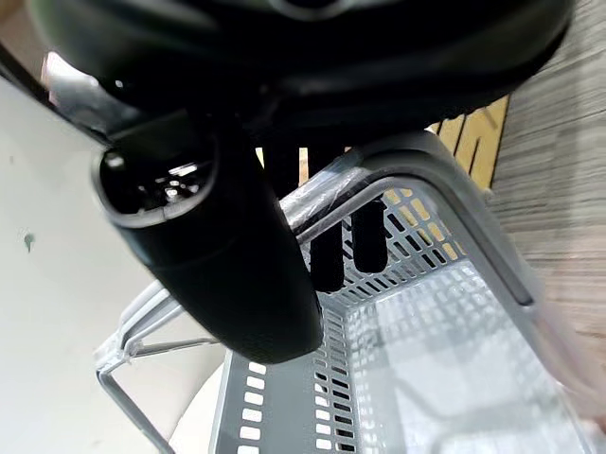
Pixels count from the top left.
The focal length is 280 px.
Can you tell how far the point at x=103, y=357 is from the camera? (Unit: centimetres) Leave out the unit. 15.7
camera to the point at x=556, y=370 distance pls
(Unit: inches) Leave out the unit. 3.9
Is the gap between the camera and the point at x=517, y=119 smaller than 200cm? Yep
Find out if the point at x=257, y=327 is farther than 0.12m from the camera Nope
